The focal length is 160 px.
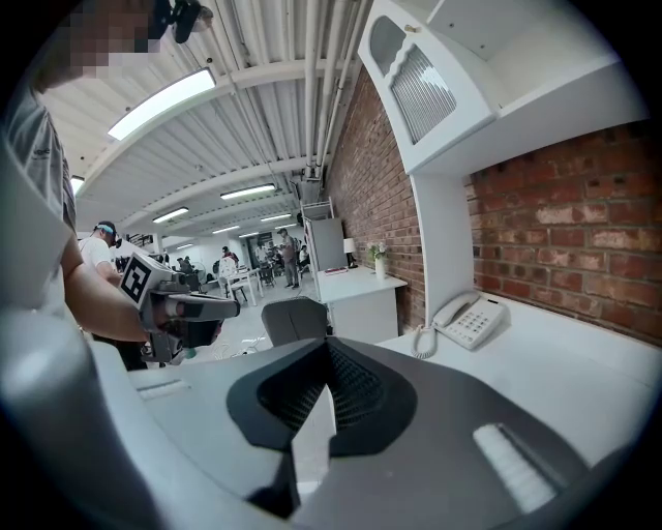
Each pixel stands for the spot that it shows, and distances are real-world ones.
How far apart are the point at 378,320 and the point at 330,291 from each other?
40.7 cm

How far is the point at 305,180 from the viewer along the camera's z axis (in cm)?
309.5

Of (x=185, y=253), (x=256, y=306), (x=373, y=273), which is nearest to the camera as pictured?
(x=373, y=273)

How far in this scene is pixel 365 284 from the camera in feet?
3.924

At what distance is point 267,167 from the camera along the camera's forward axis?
259.3cm

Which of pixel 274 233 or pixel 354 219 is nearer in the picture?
pixel 354 219

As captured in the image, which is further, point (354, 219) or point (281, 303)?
point (354, 219)

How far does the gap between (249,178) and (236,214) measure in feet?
5.446

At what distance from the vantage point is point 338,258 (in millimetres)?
2511

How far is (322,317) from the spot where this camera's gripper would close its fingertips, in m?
0.949

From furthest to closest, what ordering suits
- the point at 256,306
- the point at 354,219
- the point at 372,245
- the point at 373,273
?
the point at 256,306 → the point at 354,219 → the point at 373,273 → the point at 372,245

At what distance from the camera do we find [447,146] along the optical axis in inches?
9.86

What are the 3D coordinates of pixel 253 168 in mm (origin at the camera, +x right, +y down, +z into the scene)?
(-1468, -1827, 2564)

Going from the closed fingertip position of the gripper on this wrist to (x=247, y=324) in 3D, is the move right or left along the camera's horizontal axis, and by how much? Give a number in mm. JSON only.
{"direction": "left", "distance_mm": 1424}

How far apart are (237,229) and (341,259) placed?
333.7cm

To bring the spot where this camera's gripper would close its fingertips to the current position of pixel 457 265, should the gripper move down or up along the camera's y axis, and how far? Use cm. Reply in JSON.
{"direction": "up", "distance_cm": 4.4}

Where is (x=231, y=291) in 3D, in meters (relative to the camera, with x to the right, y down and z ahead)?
(-2.289, 0.657, 3.233)

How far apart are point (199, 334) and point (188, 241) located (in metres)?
5.641

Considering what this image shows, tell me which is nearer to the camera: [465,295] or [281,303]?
[465,295]

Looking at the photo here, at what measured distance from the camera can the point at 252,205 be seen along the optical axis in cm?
385.3

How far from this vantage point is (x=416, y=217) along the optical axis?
842 mm

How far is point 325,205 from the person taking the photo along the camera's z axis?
294.6 cm

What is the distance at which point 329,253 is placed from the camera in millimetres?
2486

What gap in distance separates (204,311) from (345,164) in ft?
7.079

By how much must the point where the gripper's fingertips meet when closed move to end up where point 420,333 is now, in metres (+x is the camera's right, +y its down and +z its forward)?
(0.301, 0.178, 0.335)

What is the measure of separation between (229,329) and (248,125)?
10.280ft

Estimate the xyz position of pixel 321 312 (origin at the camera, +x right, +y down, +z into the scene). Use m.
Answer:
(-0.059, 0.322, 0.995)
